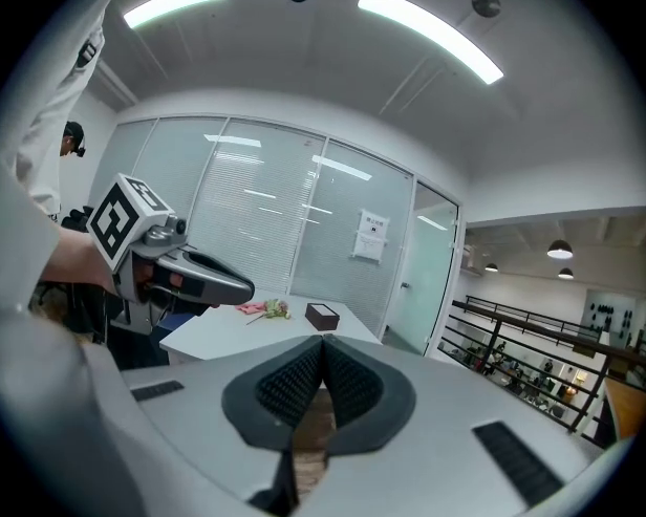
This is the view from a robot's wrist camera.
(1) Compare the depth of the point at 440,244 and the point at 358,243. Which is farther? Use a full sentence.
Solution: Between the point at 440,244 and the point at 358,243, the greater distance from the camera belongs to the point at 440,244.
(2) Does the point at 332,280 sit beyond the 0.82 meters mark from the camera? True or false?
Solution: True
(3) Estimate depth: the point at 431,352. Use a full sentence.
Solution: The point at 431,352 lies at roughly 1.87 meters from the camera.
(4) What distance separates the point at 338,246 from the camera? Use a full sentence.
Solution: Relative to the camera, the point at 338,246 sits at a depth of 1.52 meters.
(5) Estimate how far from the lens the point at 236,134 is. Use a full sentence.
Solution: In camera coordinates, the point at 236,134 has a depth of 1.27 meters.
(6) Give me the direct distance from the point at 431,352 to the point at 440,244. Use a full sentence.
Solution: The direct distance between the point at 431,352 and the point at 440,244 works out to 1.58 meters.
